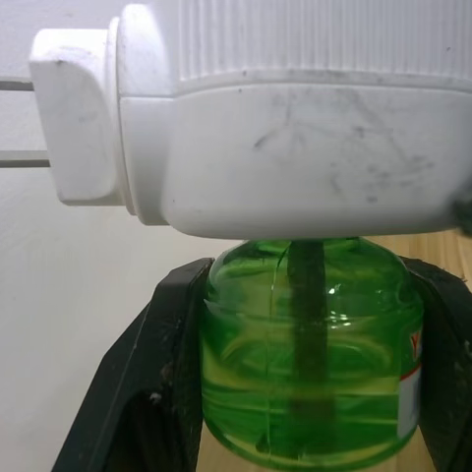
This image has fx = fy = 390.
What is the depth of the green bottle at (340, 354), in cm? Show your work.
Physical size ≈ 3.9 cm
Endpoints: (202, 354), (420, 354)
Size in pixels = 420 − 202 = 218 px
Depth = focal length × physical size / size in pixels = 390 × 3.9 / 218 = 7.0 cm
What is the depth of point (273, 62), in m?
0.05
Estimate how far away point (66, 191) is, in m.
0.06
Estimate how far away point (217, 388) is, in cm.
7.0
